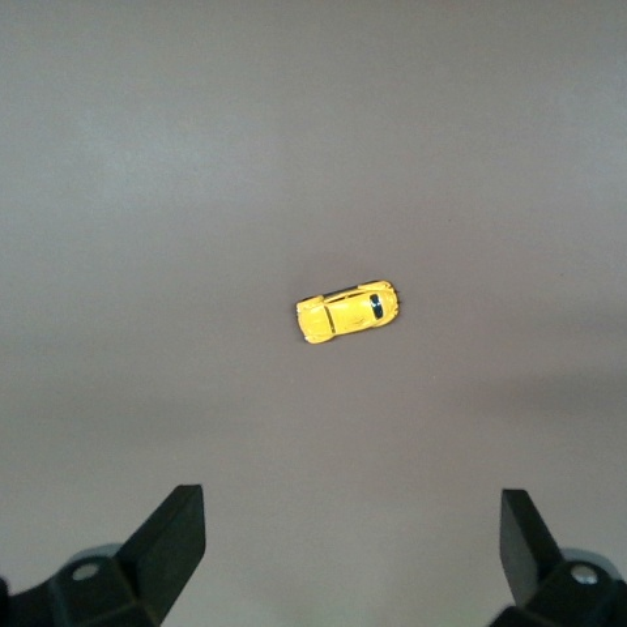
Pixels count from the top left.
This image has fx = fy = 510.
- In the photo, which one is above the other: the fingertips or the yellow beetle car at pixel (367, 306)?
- The yellow beetle car at pixel (367, 306)
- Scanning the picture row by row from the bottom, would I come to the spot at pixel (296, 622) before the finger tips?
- Yes
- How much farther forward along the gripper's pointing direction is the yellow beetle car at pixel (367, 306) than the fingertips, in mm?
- Approximately 349 millimetres
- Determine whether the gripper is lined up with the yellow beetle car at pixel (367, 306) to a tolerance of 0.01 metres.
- No
